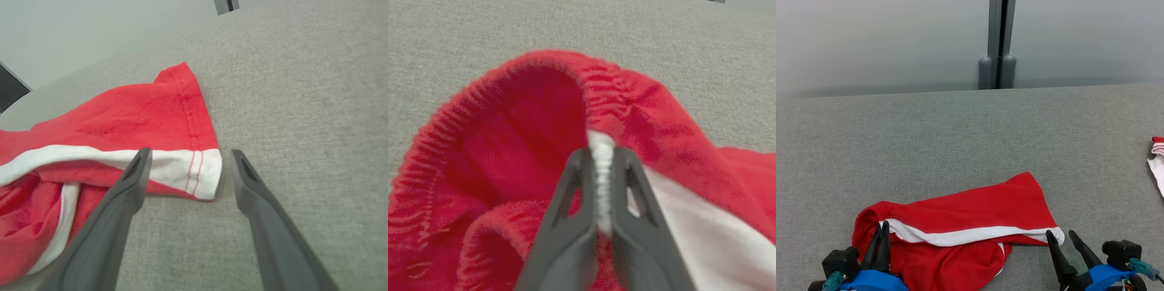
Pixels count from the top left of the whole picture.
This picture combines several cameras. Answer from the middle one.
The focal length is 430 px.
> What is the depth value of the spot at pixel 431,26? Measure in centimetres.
25.7 centimetres.
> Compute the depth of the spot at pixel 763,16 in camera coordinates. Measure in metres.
0.380 metres.
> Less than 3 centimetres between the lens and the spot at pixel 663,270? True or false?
False.
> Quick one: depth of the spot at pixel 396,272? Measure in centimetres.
12.5 centimetres.
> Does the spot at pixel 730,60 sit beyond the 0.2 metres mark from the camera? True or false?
True.
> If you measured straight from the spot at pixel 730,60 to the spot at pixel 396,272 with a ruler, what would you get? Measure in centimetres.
24.1 centimetres.
